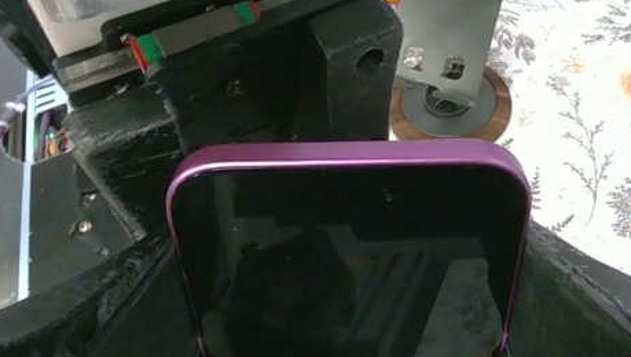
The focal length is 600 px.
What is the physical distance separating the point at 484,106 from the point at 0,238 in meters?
0.380

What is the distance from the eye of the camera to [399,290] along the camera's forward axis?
0.123 meters

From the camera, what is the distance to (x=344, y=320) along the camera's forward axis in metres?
0.128

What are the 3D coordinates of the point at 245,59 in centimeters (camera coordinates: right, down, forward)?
(-1.6, -2.8, 13.8)

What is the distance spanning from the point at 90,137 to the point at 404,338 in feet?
0.258

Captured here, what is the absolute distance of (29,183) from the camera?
19.45 inches

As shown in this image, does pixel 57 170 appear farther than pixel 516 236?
Yes

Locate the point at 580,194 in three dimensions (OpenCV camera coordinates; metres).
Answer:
(0.179, 0.011, 0.389)

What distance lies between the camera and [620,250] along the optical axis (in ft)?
1.192

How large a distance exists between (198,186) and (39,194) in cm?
42.1

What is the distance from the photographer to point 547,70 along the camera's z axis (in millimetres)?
449

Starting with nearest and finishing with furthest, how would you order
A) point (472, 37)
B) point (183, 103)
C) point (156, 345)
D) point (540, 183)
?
point (156, 345) < point (183, 103) < point (472, 37) < point (540, 183)

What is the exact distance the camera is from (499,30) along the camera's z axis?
18.93 inches

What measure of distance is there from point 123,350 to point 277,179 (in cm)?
3.8

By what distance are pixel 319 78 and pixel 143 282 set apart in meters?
0.064

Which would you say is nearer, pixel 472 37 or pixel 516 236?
pixel 516 236

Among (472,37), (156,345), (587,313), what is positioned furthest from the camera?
(472,37)

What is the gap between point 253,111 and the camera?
15.3cm

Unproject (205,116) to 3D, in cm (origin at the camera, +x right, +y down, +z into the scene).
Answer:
(-2.6, -1.5, 14.4)

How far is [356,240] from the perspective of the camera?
0.117m

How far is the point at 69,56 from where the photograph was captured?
135 millimetres

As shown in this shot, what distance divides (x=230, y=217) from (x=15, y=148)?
46.9cm
